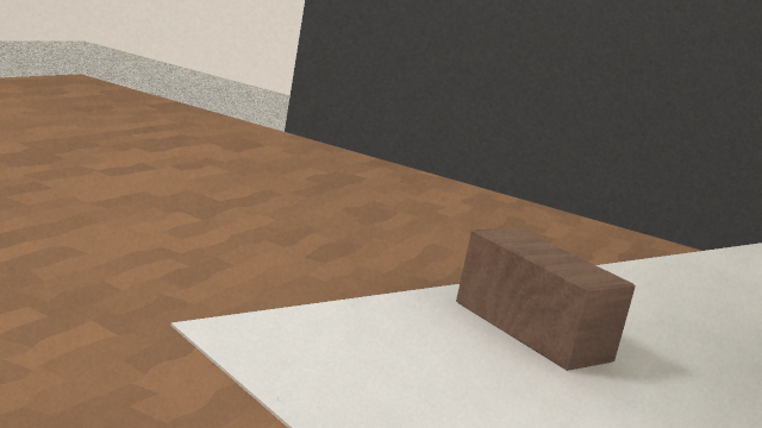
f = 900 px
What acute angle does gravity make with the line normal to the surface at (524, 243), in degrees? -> 0 deg.
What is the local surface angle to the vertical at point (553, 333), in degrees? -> 0 deg.
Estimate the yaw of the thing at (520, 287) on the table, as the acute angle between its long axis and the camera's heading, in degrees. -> 39 deg.
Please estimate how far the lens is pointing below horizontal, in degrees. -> 16 deg.
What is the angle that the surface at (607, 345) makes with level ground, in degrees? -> 90 deg.
